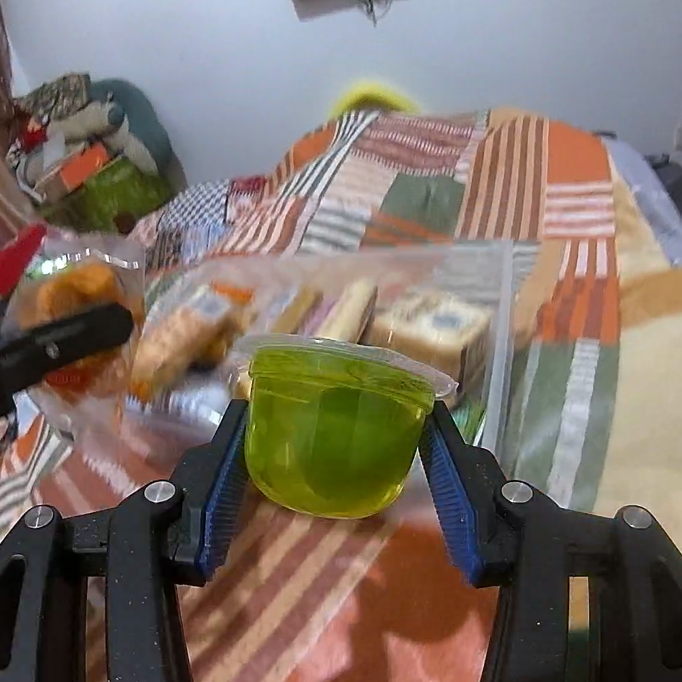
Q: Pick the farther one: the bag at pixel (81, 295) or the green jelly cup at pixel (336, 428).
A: bag
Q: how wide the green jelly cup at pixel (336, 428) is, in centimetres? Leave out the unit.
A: 4.4
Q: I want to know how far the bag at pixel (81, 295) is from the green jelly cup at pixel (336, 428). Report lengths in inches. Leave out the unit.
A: 4.9
